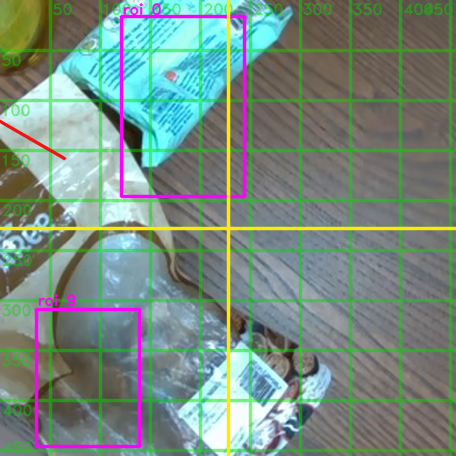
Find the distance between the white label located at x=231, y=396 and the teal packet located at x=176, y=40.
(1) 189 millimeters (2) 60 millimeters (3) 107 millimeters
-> (1) 189 millimeters
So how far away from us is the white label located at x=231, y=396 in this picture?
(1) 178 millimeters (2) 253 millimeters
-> (2) 253 millimeters
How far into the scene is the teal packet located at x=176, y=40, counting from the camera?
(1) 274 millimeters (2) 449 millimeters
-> (1) 274 millimeters
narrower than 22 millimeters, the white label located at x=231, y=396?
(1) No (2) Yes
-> (1) No
